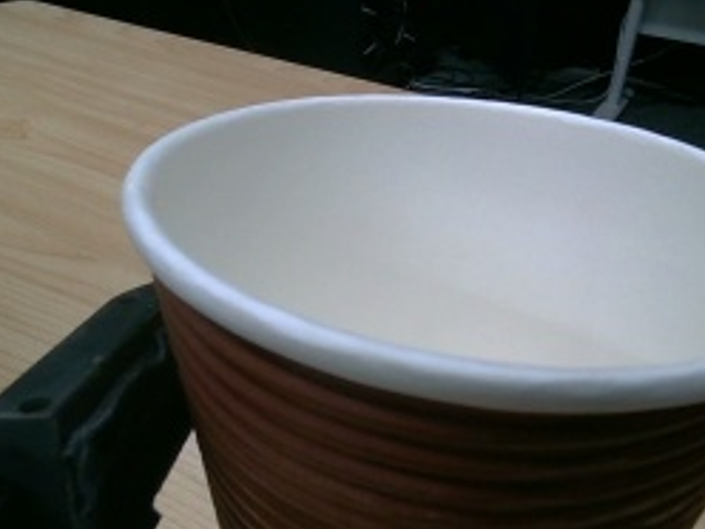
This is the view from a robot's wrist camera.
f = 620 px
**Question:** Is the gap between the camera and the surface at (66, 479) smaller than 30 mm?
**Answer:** No.

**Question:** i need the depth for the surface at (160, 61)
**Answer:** Around 487 mm.

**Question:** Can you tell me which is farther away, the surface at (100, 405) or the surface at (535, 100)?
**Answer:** The surface at (535, 100).

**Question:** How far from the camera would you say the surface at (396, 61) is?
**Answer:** Around 1850 mm.

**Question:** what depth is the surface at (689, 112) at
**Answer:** Around 1789 mm.

